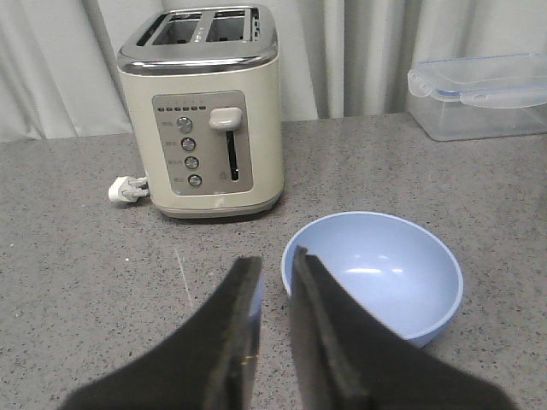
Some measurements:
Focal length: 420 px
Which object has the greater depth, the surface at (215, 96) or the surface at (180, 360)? I'd go with the surface at (215, 96).
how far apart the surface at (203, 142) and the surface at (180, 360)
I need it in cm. That's roughly 34.0 cm.
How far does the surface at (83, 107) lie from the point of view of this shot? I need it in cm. Around 64.0 cm.
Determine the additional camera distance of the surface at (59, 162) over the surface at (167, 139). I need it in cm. 20.0 cm, approximately.
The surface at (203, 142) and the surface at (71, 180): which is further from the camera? The surface at (71, 180) is further away.
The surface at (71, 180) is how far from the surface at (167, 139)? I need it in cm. They're about 23.3 cm apart.
